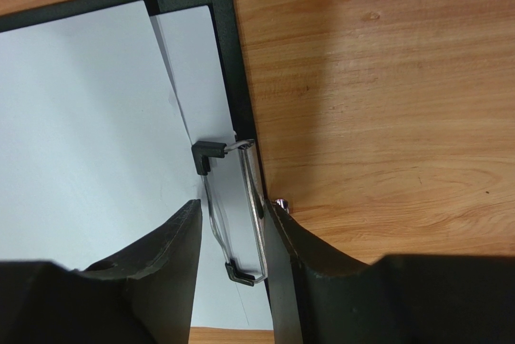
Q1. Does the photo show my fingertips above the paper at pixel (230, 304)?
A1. yes

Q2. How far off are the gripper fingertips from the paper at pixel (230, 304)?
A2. 0.100 metres

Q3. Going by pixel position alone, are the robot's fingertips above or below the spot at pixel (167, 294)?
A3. above

